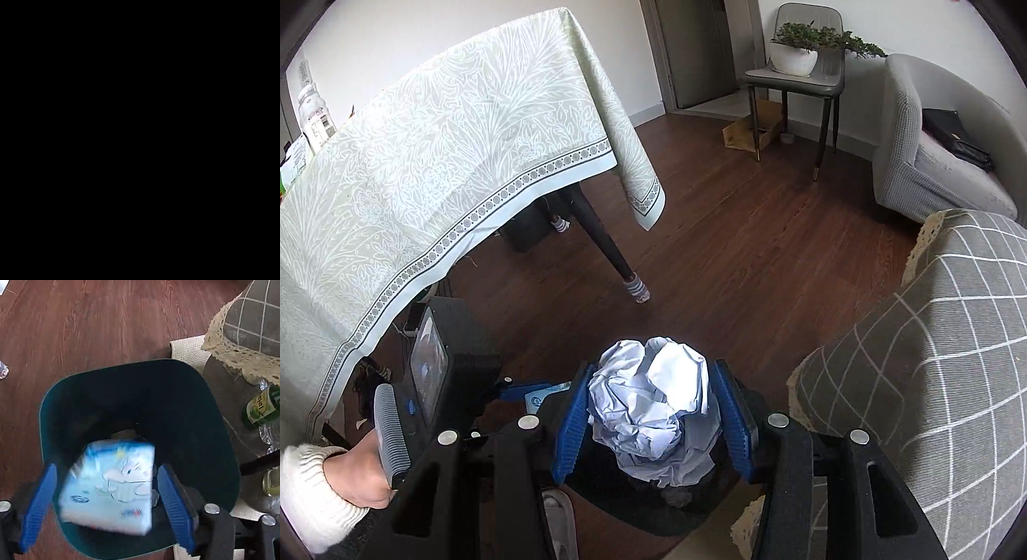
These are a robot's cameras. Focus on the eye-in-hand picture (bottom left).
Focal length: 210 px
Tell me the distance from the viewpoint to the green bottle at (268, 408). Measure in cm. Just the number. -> 36.4
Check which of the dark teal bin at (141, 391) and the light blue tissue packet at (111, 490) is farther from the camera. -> dark teal bin
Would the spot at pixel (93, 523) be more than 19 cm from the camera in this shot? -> No.
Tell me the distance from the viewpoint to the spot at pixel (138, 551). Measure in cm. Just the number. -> 19.3
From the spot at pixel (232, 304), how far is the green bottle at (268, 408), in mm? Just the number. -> 227
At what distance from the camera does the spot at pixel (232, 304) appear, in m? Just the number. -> 0.229
